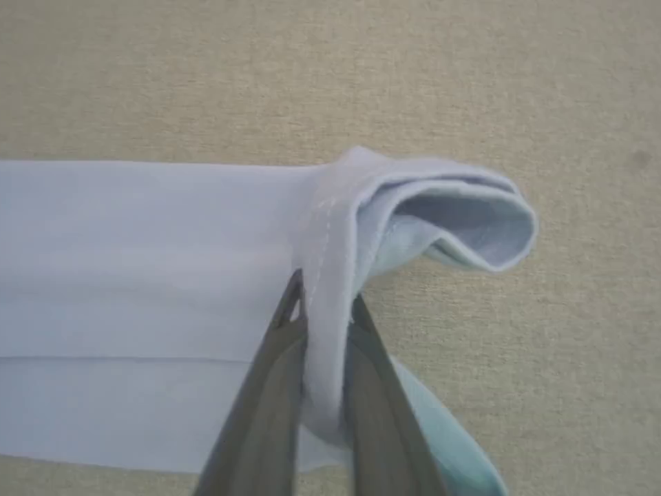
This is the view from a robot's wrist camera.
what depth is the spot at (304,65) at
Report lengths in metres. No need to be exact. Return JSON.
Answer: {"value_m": 0.21}
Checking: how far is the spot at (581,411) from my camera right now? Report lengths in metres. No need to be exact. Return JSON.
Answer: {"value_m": 0.17}
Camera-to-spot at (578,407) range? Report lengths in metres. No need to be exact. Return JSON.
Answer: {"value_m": 0.17}
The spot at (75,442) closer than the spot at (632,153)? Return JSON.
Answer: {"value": true}
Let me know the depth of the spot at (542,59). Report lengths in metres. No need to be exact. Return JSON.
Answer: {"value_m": 0.22}
